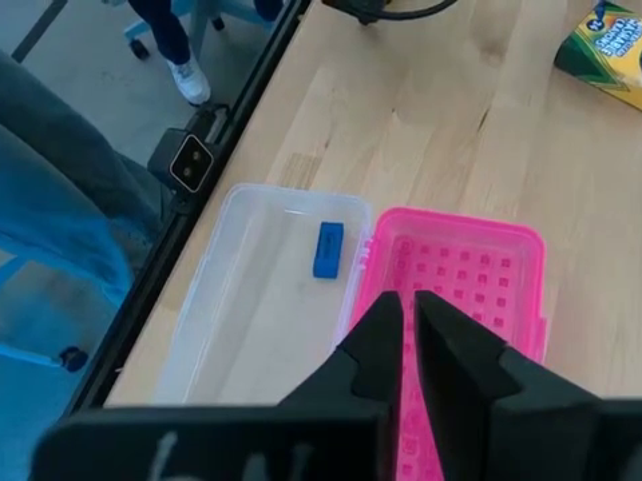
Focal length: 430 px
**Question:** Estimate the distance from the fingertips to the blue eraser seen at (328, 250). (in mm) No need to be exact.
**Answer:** approx. 270 millimeters

